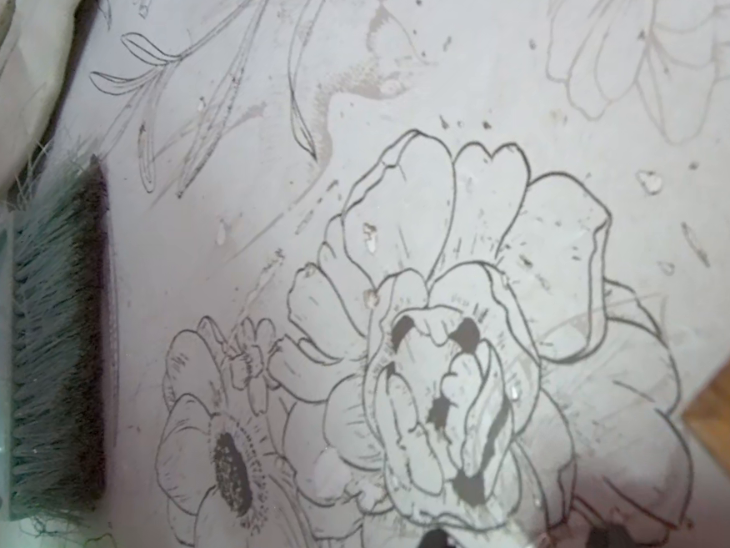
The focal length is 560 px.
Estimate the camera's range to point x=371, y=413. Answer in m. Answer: Approx. 0.140m
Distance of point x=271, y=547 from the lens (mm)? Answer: Approx. 165mm
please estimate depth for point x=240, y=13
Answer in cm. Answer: Approx. 19.3cm
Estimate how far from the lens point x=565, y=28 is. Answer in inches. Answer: Approx. 4.1in
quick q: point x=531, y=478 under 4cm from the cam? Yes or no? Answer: No
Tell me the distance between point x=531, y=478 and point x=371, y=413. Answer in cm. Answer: Approx. 4.5cm
